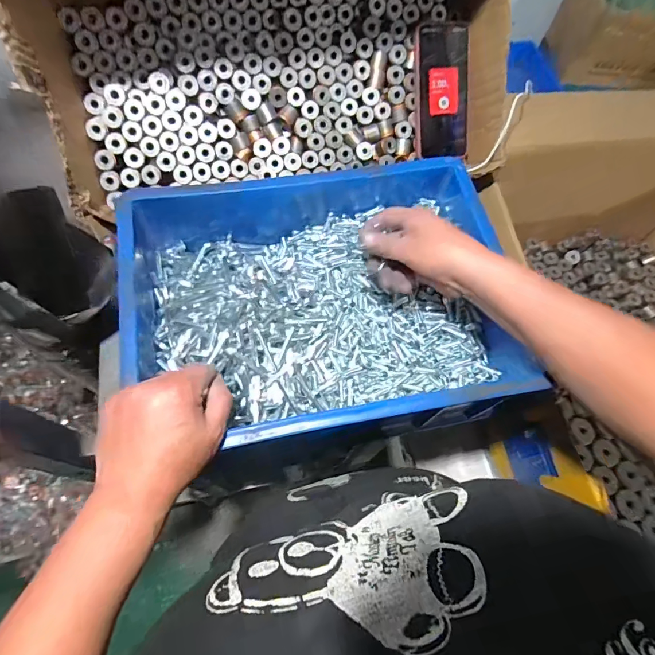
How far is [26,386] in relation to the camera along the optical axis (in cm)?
120.0

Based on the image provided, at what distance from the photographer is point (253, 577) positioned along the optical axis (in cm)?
20.6

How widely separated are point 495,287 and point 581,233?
23.63 inches

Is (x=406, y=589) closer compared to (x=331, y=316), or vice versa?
(x=406, y=589)

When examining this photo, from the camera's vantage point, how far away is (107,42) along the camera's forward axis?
18.93 inches

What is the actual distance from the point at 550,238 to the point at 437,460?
538 mm

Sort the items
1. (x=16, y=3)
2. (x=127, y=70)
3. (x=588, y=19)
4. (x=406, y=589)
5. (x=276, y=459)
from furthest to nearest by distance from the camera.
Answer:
(x=276, y=459)
(x=588, y=19)
(x=127, y=70)
(x=16, y=3)
(x=406, y=589)

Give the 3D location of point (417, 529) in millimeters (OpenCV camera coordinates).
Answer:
(48, 108, 224)

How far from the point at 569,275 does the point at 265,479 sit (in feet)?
3.313

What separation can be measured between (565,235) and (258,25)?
2.292 ft

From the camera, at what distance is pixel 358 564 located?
8.14 inches

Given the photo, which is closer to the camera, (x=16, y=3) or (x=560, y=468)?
(x=16, y=3)

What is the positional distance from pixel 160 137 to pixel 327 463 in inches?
35.61

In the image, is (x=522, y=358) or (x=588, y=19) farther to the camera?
(x=588, y=19)

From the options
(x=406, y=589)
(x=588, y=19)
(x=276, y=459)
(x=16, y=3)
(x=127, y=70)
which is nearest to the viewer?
(x=406, y=589)

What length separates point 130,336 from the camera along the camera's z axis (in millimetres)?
389

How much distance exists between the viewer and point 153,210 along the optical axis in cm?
48.5

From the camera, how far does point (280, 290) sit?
50.6cm

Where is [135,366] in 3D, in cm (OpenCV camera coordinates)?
(-17.4, 3.5, 37.9)

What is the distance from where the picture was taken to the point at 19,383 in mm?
1194

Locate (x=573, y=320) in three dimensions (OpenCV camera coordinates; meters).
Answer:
(0.203, -0.005, 0.347)

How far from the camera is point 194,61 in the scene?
1.640 feet
